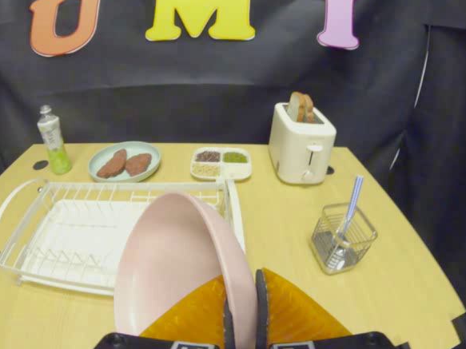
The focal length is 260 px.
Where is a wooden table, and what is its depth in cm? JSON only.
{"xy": [289, 238], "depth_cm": 47.4}
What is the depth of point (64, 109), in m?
0.72
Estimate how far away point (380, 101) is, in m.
0.88
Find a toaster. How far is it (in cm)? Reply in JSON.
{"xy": [301, 146], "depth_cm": 57.2}
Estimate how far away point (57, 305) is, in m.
0.27
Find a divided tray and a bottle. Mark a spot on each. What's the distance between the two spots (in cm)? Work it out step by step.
Divided tray: pixel (221, 163), depth ~ 67.9 cm
Bottle: pixel (53, 140), depth ~ 53.4 cm
Gap across the image ~ 45.3 cm
Depth gap = 67.9 - 53.4 = 14.5 cm
Distance = sqrt(gap across the image**2 + depth gap**2) = sqrt(45.3**2 + 14.5**2) = 47.6 cm
